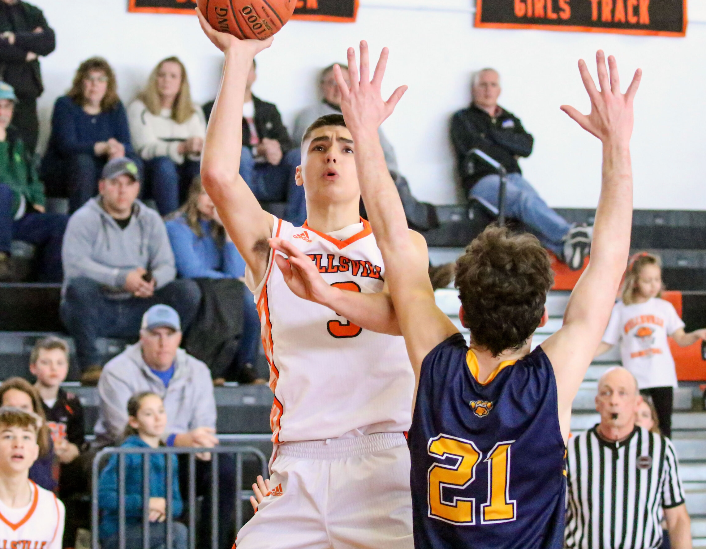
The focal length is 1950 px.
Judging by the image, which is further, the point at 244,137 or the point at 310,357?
the point at 244,137

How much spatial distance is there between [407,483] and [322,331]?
1.93 ft

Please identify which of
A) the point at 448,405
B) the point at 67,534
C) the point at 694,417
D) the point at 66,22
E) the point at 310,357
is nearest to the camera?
the point at 448,405

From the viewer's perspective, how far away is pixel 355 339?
618 centimetres

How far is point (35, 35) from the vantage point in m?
17.1

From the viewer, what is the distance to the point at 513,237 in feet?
18.4

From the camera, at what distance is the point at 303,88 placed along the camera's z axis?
19499mm

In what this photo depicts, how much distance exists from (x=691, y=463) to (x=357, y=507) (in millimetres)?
9461

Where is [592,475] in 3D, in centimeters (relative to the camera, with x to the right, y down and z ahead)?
(130, 109, 1061)

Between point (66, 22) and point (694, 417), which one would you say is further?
point (66, 22)

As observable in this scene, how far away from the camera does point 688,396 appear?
16185mm

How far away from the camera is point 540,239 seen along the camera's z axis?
18134mm

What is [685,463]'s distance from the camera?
14863 millimetres

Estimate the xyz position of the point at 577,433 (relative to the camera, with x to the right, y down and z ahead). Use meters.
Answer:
(1.72, 1.21, 14.94)

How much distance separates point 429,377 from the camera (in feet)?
17.4

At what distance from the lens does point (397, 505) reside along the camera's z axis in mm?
5860

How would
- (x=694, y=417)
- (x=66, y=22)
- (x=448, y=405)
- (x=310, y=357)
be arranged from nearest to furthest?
(x=448, y=405), (x=310, y=357), (x=694, y=417), (x=66, y=22)

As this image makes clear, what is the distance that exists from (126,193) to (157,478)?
3555 millimetres

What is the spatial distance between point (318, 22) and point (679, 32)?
13.6 feet

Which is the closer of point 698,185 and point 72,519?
point 72,519

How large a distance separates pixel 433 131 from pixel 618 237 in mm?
14522

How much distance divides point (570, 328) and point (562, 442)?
37 centimetres

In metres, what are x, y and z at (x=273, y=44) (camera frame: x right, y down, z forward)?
(-0.78, -2.26, 19.14)
